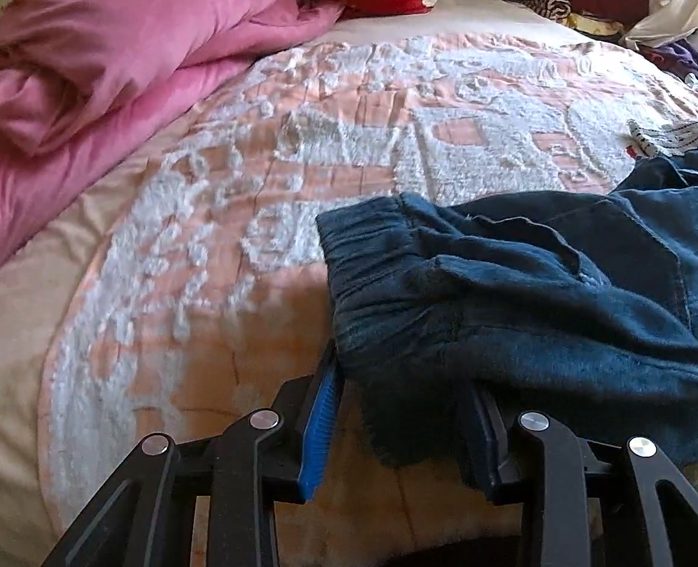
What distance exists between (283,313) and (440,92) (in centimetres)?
30.7

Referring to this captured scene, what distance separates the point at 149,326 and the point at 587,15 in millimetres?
1990

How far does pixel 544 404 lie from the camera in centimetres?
8.7

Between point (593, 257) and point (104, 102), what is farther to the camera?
point (104, 102)

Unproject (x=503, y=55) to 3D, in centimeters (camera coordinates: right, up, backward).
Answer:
(23.4, 35.8, -46.3)

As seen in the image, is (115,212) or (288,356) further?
(115,212)

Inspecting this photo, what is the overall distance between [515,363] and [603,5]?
6.601 ft

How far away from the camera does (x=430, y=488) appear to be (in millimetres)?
149

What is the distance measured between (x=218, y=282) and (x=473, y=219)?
151 mm

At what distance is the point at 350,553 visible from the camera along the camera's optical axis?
13.7 cm

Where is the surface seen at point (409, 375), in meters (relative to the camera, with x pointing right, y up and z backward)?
(0.017, -0.027, -0.105)

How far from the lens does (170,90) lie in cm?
43.0

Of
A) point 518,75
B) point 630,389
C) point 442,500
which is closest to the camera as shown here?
point 630,389

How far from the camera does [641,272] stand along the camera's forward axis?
5.55 inches

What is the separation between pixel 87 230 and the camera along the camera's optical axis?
0.296 metres

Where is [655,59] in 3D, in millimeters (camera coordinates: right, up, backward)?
(1263, 943, -933)

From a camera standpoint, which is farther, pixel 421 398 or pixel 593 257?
pixel 593 257

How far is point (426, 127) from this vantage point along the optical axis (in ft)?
1.032

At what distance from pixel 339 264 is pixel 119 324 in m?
0.164

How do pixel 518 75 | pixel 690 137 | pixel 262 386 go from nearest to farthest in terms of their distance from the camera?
1. pixel 262 386
2. pixel 690 137
3. pixel 518 75

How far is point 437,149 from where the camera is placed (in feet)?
0.947

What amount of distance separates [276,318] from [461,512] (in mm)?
135

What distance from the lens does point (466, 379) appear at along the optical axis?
0.303 ft
